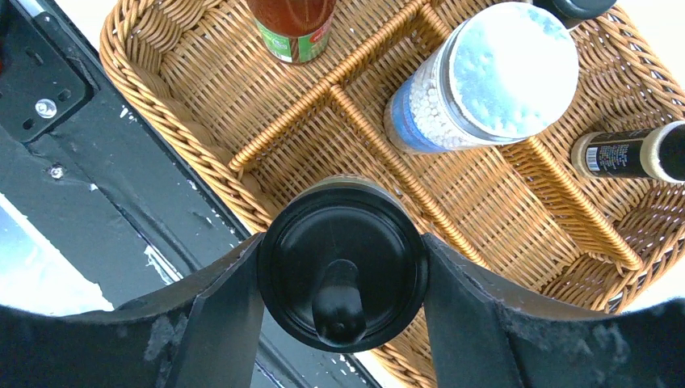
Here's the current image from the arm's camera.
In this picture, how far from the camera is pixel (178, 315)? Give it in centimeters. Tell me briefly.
Roughly 7 cm.
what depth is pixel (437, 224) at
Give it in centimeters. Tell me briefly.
Around 26 cm.
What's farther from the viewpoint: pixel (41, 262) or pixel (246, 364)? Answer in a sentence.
My answer is pixel (41, 262).
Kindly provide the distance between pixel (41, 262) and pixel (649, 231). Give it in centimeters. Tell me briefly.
Just about 50 cm.
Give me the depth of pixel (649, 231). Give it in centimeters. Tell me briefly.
Maybe 28 cm.
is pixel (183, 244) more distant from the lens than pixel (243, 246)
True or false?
true
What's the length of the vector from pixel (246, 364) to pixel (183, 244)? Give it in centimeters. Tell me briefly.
Best guess: 22 cm.
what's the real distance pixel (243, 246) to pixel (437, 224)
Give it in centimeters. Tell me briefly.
Estimated: 17 cm.
